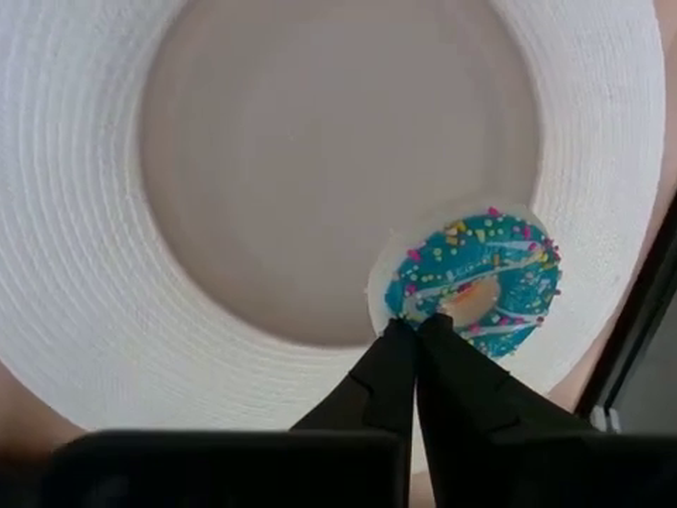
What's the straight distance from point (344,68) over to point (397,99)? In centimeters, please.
2.8 centimetres
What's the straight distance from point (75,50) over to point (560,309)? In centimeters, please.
27.6 centimetres
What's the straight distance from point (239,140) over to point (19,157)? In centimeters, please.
9.3 centimetres
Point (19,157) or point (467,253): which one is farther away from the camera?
point (19,157)
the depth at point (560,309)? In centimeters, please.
26.1 centimetres
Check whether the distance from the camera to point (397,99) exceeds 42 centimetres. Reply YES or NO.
NO
